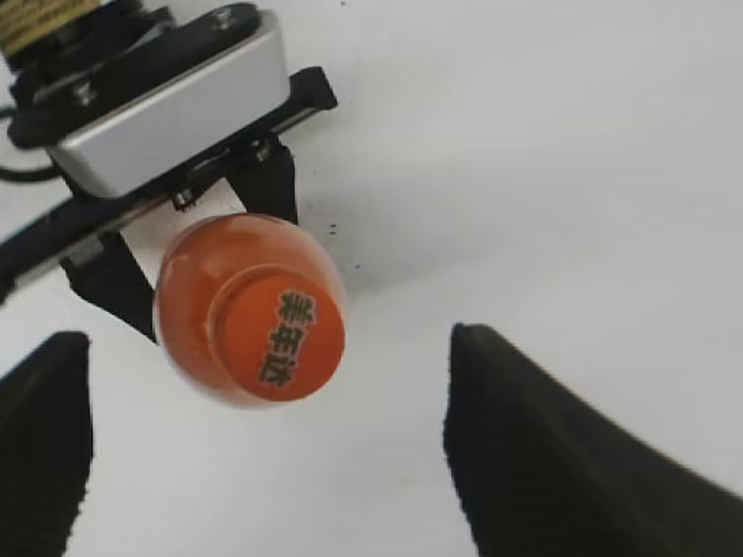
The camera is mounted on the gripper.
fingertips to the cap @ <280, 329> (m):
0.04
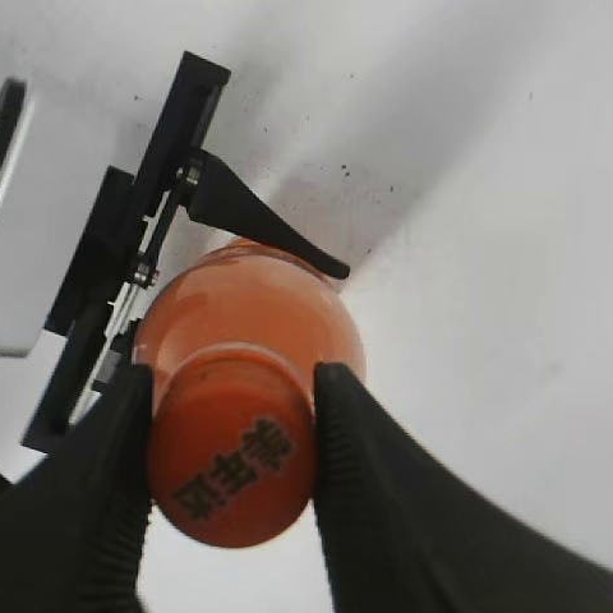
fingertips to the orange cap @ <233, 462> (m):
0.02
